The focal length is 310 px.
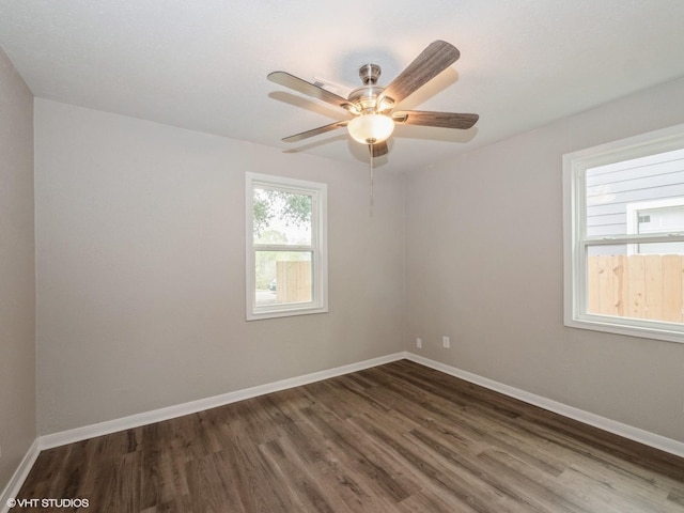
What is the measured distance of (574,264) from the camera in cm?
268

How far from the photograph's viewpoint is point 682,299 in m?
2.19

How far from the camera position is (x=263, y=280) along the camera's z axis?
3.35 m

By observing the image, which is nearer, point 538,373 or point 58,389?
point 58,389

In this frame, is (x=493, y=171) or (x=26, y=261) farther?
(x=493, y=171)

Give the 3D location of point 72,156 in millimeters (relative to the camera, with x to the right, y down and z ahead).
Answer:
(-2083, -771, 2396)

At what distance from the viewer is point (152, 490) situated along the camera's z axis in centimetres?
188

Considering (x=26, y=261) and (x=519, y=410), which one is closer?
(x=26, y=261)

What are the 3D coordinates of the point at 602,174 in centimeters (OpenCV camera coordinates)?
(216, -68, 257)

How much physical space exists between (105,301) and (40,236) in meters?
0.64

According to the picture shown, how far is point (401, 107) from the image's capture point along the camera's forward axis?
98.5 inches

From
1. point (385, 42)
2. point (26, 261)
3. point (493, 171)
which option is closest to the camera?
point (385, 42)

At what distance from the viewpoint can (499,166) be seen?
3.21 metres

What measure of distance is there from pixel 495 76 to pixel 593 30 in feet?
1.70

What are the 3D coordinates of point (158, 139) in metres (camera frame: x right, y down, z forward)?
(-1.61, -1.03, 2.73)

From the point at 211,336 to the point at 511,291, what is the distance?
117 inches

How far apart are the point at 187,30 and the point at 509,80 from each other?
2.01 metres

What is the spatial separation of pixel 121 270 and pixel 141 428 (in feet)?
4.31

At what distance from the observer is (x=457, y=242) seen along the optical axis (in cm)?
365

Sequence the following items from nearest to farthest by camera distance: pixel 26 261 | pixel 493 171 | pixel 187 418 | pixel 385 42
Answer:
pixel 385 42 → pixel 26 261 → pixel 187 418 → pixel 493 171

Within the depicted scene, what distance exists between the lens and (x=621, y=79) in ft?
6.93

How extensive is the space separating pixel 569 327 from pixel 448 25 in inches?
100.0

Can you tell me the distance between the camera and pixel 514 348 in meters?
3.08
